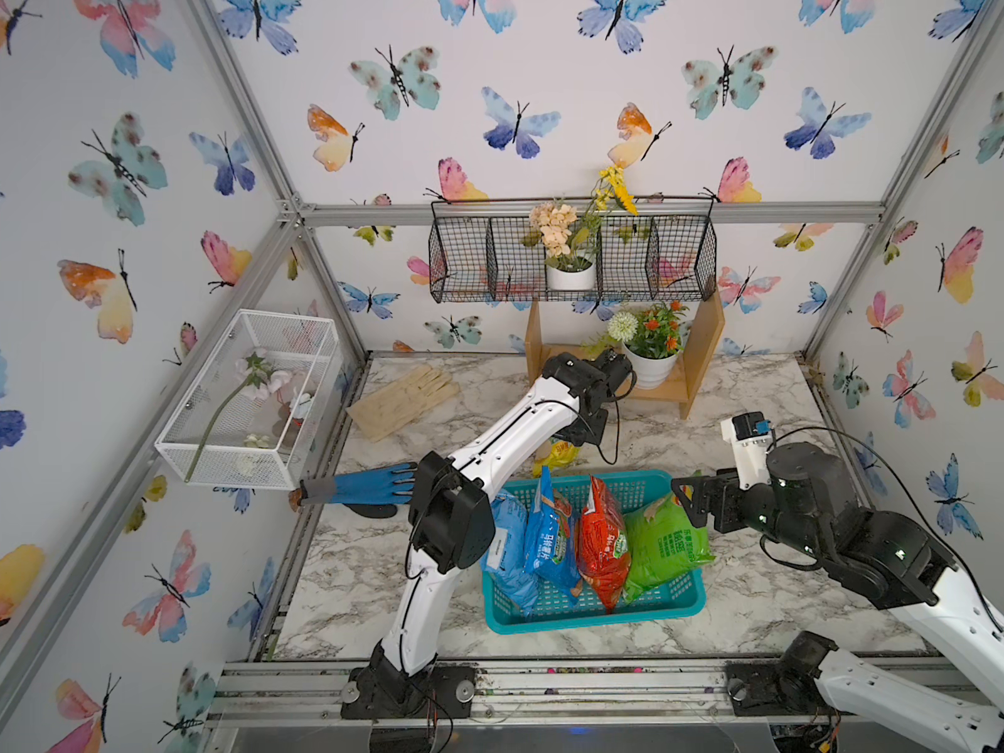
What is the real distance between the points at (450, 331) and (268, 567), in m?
0.644
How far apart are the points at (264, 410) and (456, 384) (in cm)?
47.4
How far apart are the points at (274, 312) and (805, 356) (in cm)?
121.5
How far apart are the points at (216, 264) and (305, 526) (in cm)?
53.1
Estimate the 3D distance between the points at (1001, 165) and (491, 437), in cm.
86.3
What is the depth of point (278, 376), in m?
0.761
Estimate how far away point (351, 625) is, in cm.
82.4
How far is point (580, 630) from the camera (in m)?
0.821
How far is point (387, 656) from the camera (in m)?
0.643
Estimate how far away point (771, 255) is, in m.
1.034
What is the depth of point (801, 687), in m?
0.652
